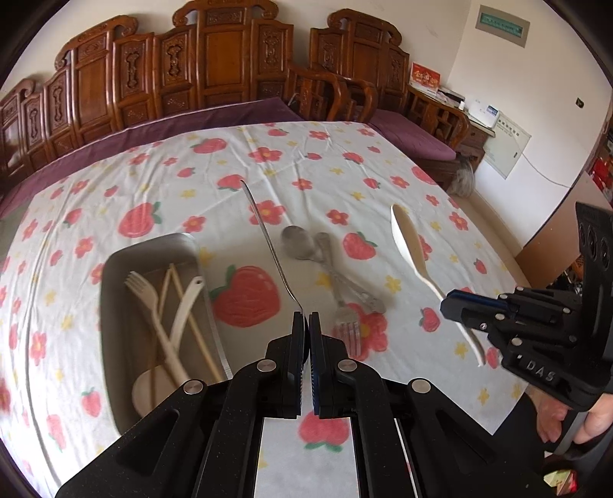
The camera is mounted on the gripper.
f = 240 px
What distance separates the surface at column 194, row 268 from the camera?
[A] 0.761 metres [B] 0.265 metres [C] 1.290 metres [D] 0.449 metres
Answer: [B]
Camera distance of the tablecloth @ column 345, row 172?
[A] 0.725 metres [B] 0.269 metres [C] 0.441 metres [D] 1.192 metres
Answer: [C]
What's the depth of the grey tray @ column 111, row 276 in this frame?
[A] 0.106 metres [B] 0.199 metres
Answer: [B]
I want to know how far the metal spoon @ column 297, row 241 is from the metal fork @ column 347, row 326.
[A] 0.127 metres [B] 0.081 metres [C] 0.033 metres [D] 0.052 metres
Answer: [A]
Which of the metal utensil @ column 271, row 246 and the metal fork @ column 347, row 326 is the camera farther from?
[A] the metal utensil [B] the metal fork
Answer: [A]
